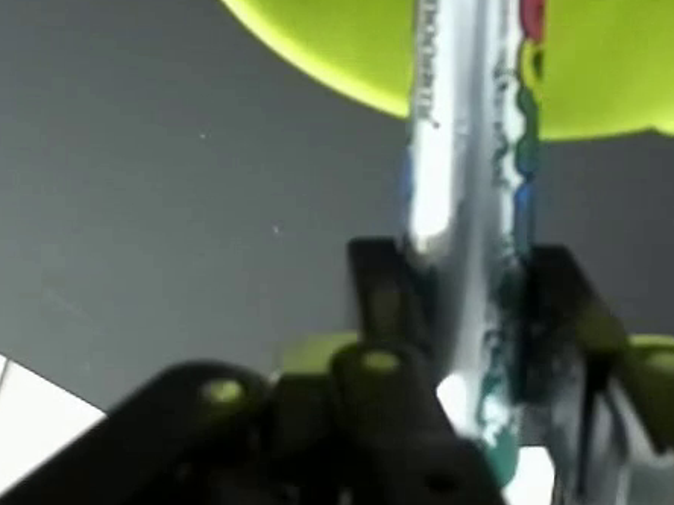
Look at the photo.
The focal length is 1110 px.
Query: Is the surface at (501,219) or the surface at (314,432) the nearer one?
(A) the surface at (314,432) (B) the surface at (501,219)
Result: A
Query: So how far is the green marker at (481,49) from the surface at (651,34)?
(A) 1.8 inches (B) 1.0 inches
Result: A
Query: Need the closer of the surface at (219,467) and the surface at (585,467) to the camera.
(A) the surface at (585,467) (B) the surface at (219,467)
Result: B
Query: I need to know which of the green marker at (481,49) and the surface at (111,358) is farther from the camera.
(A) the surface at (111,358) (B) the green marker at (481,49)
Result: A
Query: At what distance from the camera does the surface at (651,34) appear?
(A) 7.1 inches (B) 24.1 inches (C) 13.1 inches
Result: A
